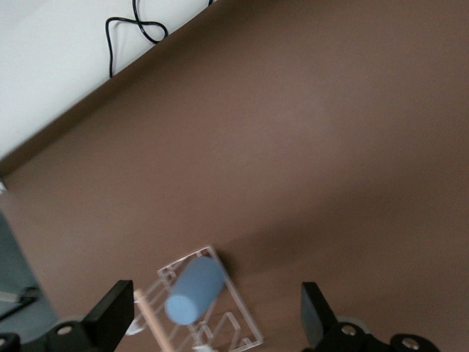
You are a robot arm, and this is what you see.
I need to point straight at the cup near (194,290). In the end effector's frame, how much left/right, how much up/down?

Aligning the claw with the cup near (194,290) in the gripper's frame takes 5.9 cm to the left and 14.4 cm down.

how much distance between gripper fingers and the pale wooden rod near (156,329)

Distance from the fingertips to the pale wooden rod near (156,329): 33.7 cm.

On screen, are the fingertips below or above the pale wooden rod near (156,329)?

In the 2D image, the fingertips are above the pale wooden rod near (156,329).

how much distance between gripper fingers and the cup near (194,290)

Distance from the fingertips to the cup near (194,290): 32.6 cm.

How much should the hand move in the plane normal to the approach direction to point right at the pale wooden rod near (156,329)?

It's 11.4 cm to the left and 19.2 cm down in the gripper's frame.

